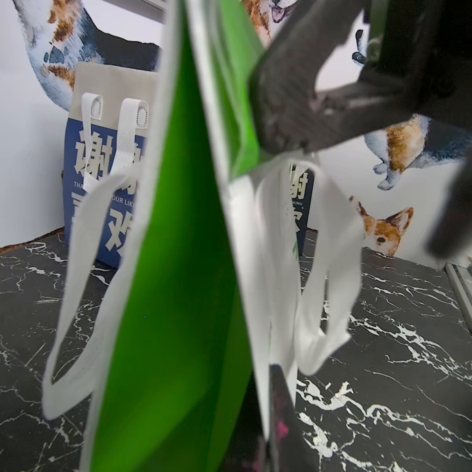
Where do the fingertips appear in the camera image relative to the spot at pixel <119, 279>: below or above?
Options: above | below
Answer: below
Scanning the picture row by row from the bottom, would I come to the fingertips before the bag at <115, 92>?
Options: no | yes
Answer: yes
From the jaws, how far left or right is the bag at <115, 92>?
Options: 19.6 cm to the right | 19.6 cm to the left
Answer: 19.6 cm to the left
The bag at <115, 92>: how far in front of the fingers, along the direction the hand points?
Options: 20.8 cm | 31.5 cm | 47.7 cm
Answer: 31.5 cm
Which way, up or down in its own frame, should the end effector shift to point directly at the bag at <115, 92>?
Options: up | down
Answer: up
